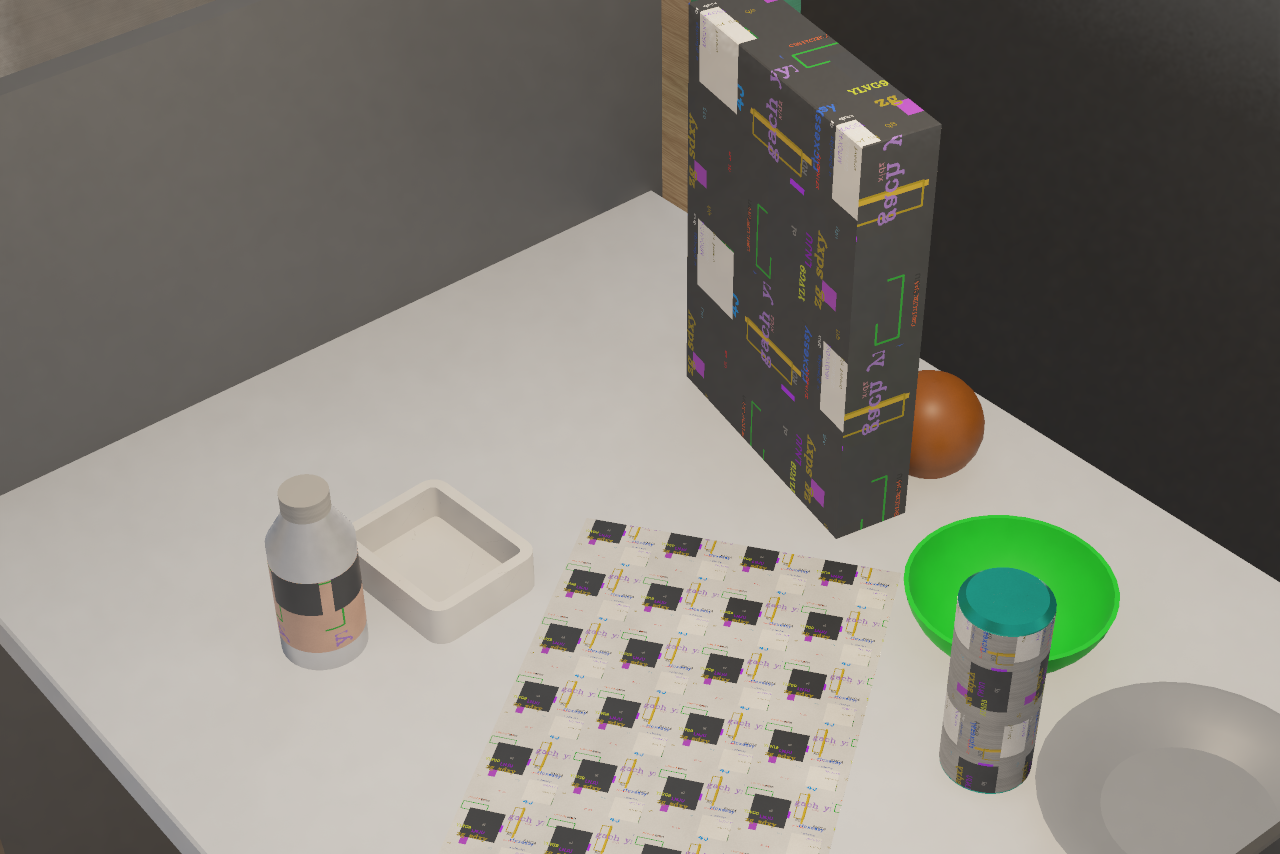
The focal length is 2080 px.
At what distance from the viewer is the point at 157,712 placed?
124.2 centimetres

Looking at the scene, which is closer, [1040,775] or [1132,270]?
[1040,775]

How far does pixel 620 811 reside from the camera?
3.867 feet

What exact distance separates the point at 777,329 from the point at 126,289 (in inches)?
17.10

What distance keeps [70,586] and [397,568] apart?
209 mm

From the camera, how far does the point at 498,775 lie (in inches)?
47.26

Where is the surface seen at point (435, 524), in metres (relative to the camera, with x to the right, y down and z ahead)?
(-0.135, 0.064, 1.367)

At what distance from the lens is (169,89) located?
52.36 inches

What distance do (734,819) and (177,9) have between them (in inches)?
86.08

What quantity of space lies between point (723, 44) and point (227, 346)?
16.89 inches

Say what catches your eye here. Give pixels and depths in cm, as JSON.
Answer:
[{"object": "box", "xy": [807, 254], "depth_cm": 126.8}, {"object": "tray", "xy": [441, 561], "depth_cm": 133.9}]

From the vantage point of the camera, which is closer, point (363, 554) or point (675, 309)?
point (363, 554)

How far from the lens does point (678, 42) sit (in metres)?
3.12

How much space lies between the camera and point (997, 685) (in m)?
1.13

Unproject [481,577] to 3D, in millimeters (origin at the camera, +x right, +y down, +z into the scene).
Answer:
(-98, 93, 1289)

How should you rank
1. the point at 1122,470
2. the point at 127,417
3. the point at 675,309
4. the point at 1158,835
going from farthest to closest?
the point at 1122,470
the point at 675,309
the point at 127,417
the point at 1158,835

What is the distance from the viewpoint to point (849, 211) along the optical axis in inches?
47.42

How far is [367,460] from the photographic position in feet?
4.67
